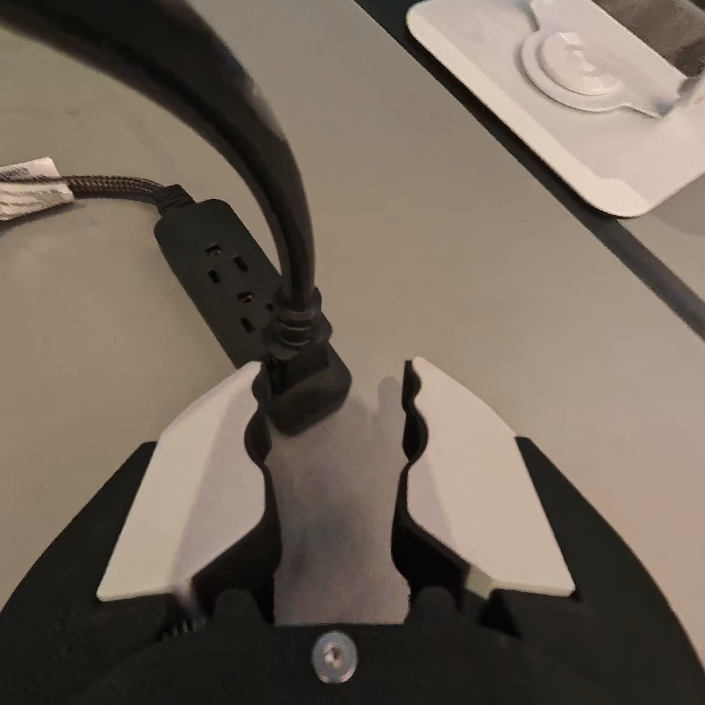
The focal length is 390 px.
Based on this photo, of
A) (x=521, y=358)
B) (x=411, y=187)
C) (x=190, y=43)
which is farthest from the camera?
(x=411, y=187)

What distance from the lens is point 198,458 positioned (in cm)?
8.4

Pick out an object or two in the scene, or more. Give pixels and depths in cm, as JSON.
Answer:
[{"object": "grey table", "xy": [428, 234], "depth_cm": 23.4}, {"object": "black plug", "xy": [308, 389], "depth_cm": 16.0}, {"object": "black power strip", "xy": [223, 254], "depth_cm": 18.0}]

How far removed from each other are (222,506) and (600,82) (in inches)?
14.52

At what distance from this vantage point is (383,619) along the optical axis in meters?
0.148

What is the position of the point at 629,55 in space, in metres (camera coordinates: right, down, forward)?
(0.208, -0.221, 0.325)

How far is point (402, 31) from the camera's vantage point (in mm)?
310

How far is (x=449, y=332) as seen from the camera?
20.9 centimetres

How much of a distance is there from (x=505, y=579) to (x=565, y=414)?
160 mm

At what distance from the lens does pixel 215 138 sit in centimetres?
5.5

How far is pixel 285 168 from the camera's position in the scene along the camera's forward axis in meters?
0.066

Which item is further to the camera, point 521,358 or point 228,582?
point 521,358

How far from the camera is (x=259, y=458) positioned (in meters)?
0.102

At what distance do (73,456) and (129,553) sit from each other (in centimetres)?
12.4

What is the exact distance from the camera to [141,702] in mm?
41

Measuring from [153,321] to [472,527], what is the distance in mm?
174

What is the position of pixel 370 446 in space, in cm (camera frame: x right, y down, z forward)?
(0.8, 4.5, 17.7)

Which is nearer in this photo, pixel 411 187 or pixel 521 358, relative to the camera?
pixel 521 358
